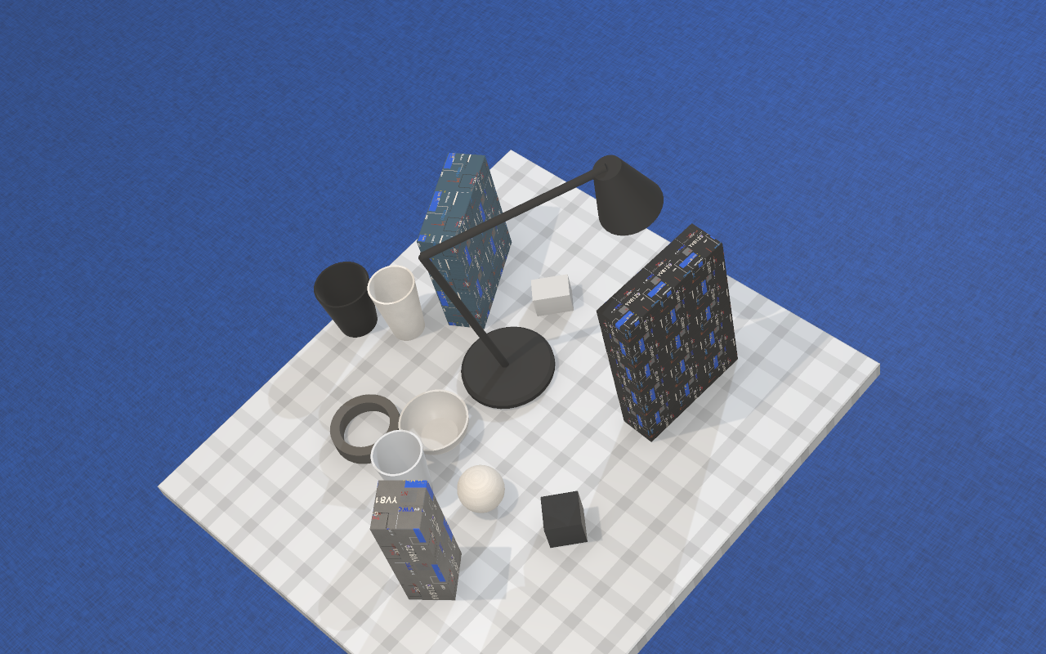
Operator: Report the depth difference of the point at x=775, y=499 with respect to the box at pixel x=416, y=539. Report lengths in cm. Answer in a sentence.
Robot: Relative to the camera, the point at x=775, y=499 is deeper than the box at pixel x=416, y=539 by 85cm.
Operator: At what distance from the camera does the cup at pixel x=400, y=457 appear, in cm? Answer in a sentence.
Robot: The estimated depth of the cup at pixel x=400, y=457 from the camera is 224cm.
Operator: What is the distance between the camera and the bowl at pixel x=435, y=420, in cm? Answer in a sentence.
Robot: The distance between the lens and the bowl at pixel x=435, y=420 is 232cm.
